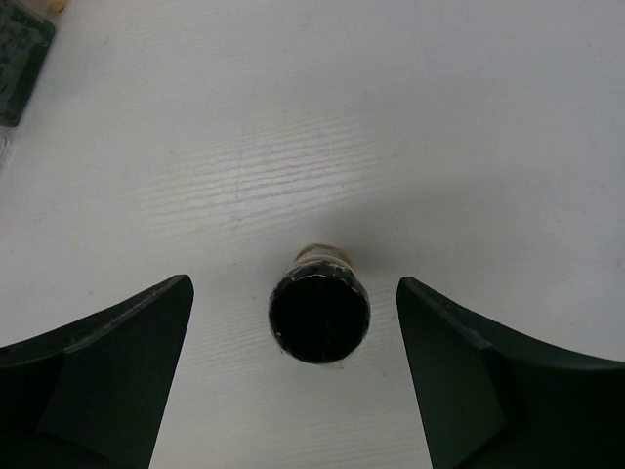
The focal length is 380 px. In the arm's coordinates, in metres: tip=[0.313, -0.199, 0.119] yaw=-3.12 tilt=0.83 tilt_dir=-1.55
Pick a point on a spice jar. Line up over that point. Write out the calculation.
Spice jar: at (320, 319)
Spot straight below the gripper: (293, 284)
Error right in the image ≈ 0.011 m
Error up in the image ≈ -0.012 m
Image right, in the arm's axes = (cos(yaw), sin(yaw)) = (cos(-3.12), sin(-3.12)) = (-1.000, -0.022)
Image up, in the arm's axes = (-sin(yaw), cos(yaw)) = (0.022, -1.000)
Move = error right * image right + error up * image up = 0.011 * (-1.000, -0.022) + (-0.012) * (0.022, -1.000) = (-0.011, 0.012) m
Target = tip + move = (0.313, -0.199) + (-0.011, 0.012) = (0.302, -0.187) m
Length of the move = sqrt((-0.011)^2 + 0.012^2) = 0.016 m
Already lined up (within 0.02 m)? 0.016 < 0.02, so yes
